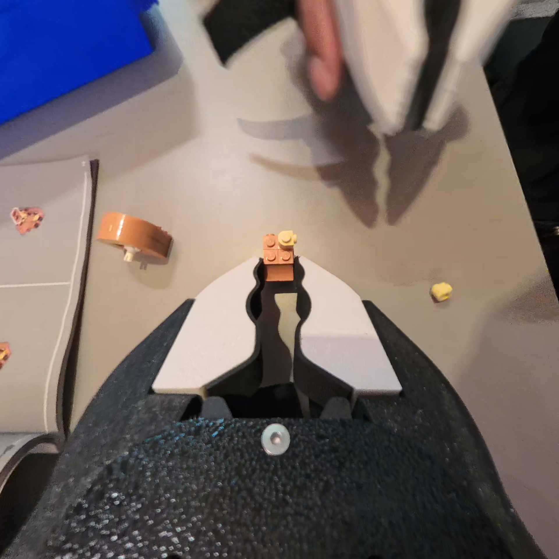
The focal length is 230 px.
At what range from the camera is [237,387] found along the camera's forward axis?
70 millimetres

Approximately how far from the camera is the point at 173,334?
0.08m

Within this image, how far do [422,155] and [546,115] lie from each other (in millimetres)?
103

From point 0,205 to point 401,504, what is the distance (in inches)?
10.98

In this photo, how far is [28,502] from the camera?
13.6 cm

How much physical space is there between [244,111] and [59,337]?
201 mm

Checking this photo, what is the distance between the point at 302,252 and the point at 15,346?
0.19 m

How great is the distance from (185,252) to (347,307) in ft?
0.39

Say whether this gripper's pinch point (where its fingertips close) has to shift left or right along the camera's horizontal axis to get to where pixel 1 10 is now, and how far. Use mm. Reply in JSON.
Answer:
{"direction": "left", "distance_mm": 163}

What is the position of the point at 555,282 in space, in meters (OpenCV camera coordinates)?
(0.194, 0.002, 0.165)

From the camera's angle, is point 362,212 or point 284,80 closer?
point 362,212

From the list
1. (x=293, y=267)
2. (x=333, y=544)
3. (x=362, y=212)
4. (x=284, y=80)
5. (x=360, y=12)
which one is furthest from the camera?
(x=284, y=80)

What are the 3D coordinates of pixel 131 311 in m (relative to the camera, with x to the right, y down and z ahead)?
(-0.098, 0.021, 0.154)

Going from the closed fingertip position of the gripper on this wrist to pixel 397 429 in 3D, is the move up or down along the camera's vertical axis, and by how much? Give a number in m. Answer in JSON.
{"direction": "down", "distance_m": 0.046}

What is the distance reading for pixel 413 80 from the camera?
0.265ft

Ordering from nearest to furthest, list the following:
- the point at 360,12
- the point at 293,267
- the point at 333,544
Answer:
the point at 333,544 < the point at 360,12 < the point at 293,267

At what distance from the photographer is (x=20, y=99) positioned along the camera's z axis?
0.588ft

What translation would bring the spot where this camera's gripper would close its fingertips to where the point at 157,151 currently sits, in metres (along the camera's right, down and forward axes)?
(-0.091, -0.085, 0.033)

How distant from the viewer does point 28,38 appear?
15.3cm

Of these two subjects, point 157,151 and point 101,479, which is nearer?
point 101,479

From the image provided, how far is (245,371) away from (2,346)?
7.26 inches

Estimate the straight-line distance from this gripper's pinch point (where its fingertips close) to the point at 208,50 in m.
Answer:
0.19

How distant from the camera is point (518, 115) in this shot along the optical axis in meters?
0.19

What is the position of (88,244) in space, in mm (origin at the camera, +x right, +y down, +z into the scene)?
(-134, -25, 164)

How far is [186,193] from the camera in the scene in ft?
0.55

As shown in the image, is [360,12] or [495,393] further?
[495,393]

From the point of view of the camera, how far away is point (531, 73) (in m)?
0.19
